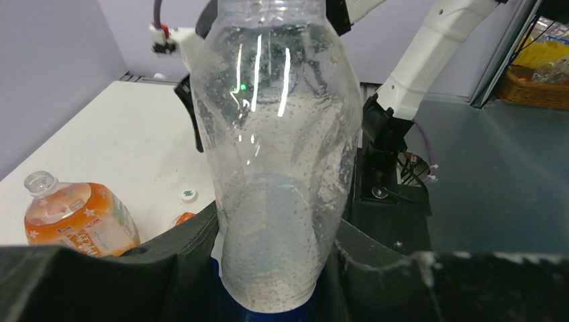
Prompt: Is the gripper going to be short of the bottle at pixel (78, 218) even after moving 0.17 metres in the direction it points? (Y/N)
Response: N

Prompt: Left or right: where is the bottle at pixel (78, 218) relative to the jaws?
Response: left

